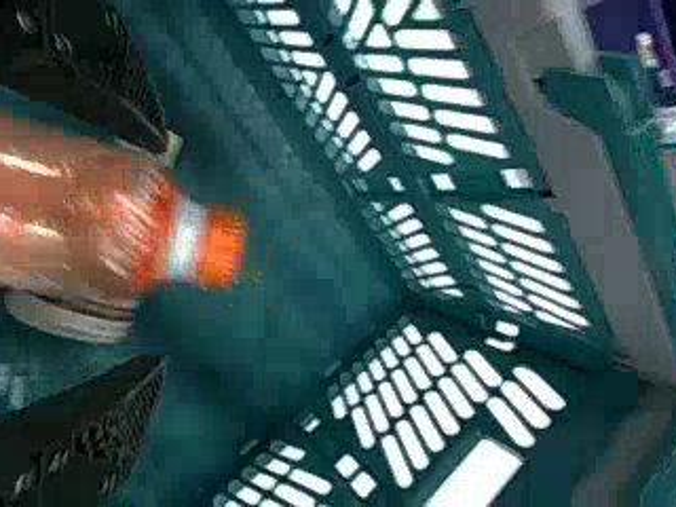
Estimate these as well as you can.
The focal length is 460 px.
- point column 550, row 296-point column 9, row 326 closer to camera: point column 550, row 296
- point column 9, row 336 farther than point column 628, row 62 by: 14.2 cm
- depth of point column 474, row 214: 25.5 cm
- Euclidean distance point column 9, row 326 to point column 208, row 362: 12.9 cm
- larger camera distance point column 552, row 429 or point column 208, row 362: point column 208, row 362
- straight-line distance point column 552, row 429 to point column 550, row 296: 7.0 cm
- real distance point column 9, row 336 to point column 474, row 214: 29.6 cm
